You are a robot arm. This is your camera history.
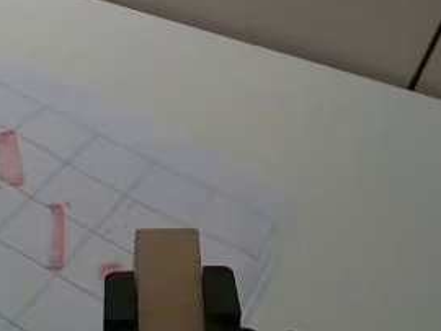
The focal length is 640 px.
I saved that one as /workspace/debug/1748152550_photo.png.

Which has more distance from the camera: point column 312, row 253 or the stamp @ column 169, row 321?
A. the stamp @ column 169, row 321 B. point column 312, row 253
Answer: B
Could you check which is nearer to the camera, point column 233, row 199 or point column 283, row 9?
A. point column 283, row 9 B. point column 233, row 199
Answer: B
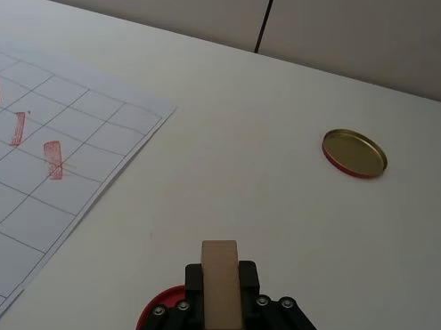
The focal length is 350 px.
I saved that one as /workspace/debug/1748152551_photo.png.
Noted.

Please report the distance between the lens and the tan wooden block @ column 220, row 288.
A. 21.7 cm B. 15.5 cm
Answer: B
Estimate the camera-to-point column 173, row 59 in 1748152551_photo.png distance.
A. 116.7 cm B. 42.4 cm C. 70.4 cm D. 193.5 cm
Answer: B
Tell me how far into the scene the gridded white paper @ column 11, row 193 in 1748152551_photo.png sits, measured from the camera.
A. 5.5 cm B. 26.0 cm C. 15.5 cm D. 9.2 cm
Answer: B
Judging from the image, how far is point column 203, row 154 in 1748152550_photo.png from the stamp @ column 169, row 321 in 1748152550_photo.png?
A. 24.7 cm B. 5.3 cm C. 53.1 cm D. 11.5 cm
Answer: A
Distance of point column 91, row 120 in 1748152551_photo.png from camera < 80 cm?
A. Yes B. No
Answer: A
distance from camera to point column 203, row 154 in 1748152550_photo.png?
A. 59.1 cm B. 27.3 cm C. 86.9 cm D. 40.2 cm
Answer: D
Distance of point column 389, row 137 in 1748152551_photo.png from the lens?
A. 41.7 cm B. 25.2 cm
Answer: A
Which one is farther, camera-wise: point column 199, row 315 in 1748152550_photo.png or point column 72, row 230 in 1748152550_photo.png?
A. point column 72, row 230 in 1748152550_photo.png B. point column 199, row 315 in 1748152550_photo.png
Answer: A
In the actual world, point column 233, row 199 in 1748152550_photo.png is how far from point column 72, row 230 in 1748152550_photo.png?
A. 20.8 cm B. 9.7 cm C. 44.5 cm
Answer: B
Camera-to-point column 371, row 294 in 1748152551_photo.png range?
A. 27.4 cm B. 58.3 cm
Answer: A
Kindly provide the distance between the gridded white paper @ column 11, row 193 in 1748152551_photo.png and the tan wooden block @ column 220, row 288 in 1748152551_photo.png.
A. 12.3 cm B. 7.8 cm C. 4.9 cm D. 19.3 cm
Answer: D
